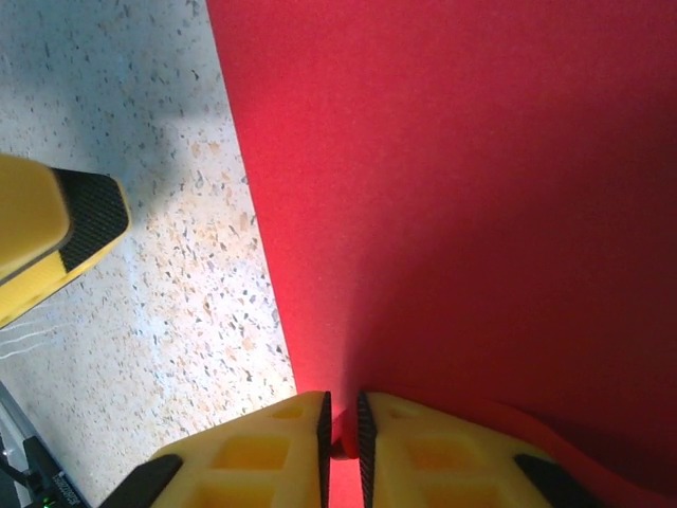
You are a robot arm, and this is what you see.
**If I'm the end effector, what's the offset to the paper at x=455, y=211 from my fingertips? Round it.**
Right 2 centimetres / up 5 centimetres / back 0 centimetres.

